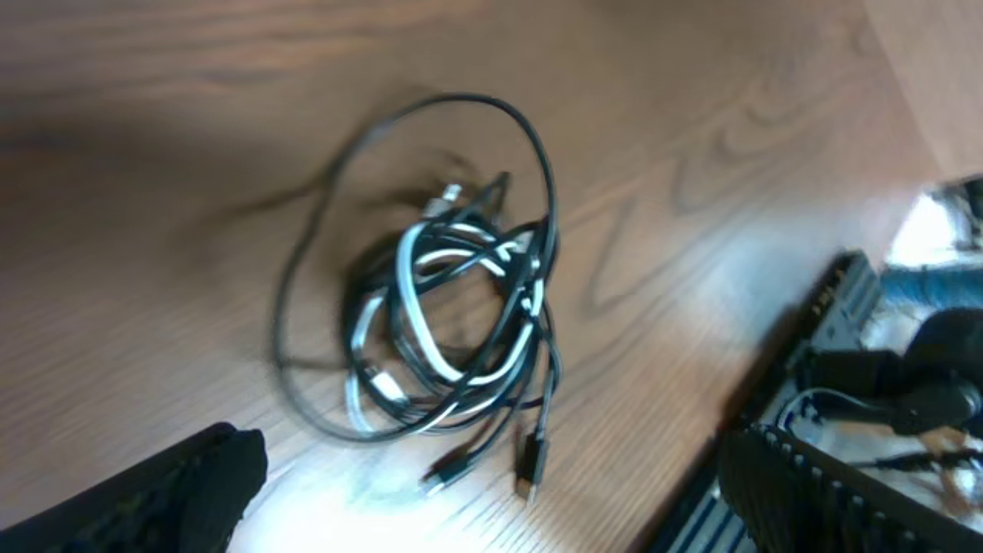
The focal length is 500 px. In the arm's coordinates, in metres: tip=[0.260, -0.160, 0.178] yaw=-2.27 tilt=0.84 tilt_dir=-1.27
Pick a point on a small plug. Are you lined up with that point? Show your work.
Small plug: at (530, 467)
Going straight down, the gripper lands at: (301, 411)
Error right in the picture ≈ 0.134 m
Error up in the picture ≈ -0.035 m
Picture right, in the arm's axes = (cos(yaw), sin(yaw)) = (cos(-2.27), sin(-2.27)) = (-0.644, -0.765)
Picture up, in the arm's axes = (-sin(yaw), cos(yaw)) = (0.765, -0.644)
Move = error right * picture right + error up * picture up = 0.134 * (-0.644, -0.765) + (-0.035) * (0.765, -0.644) = (-0.113, -0.080) m
Target = tip + move = (0.260, -0.160) + (-0.113, -0.080) = (0.147, -0.240) m
Distance to move = sqrt((-0.113)^2 + (-0.080)^2) = 0.138 m
Lined up (within 0.02 m)? 0.138 >= 0.02, so no
